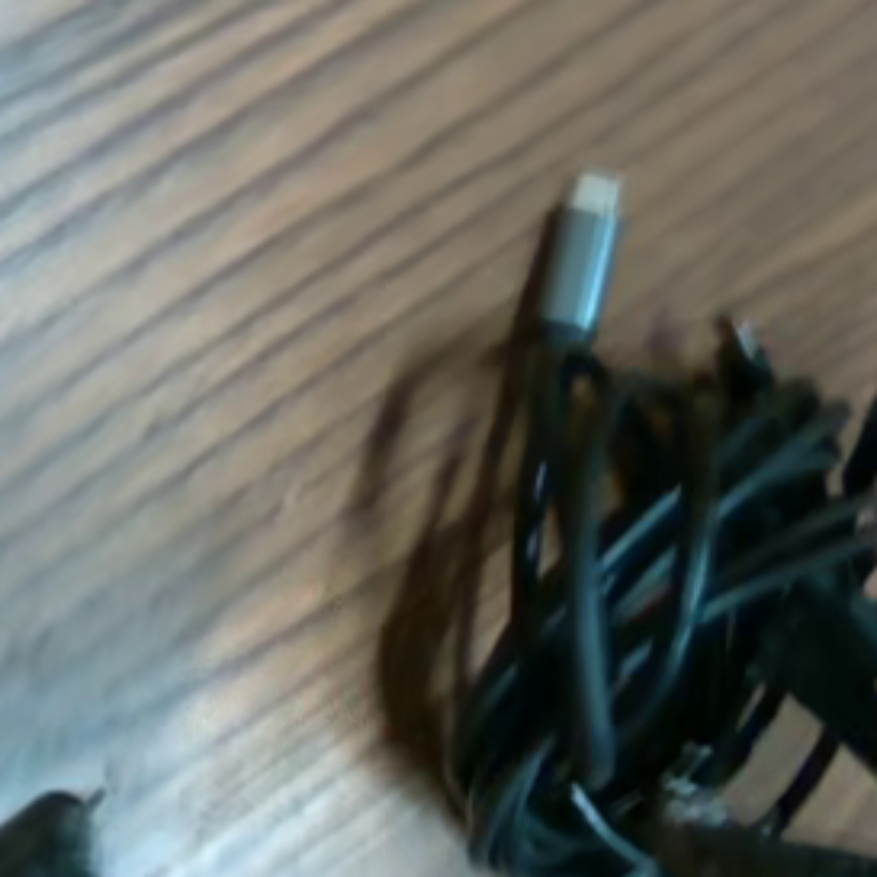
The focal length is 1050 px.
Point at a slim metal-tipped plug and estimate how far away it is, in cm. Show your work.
Location: (589, 220)
Endpoints: (562, 341), (600, 175)
Size in pixels = √((600 − 562)² + (341 − 175)²) = 170 px
Real size ≈ 3.2 cm
Depth = focal length × real size / size in pixels = 1050 × 3.2 / 170 = 19.8 cm
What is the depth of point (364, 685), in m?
0.184
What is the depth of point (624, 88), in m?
0.188
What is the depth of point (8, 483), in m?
0.140
